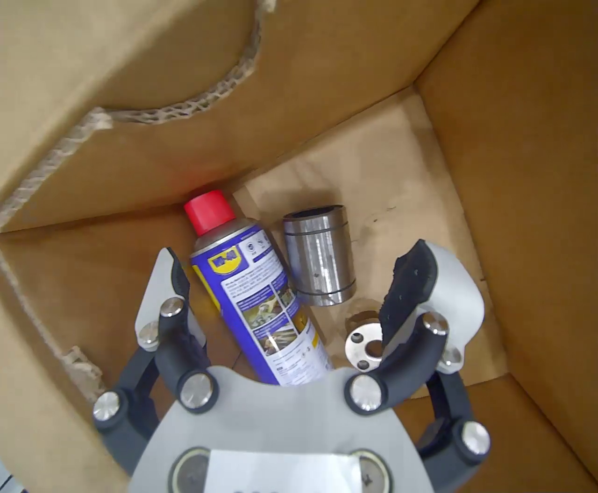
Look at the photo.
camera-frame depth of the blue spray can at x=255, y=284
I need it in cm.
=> 16.3 centimeters.
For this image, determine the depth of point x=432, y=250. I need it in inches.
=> 3.1 inches.
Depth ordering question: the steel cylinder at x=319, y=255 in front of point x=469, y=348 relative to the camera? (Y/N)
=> Y.
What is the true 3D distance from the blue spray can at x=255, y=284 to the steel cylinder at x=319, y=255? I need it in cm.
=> 5.0 centimeters.
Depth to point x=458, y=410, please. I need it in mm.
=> 59 millimeters.
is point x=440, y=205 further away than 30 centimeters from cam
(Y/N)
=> N.
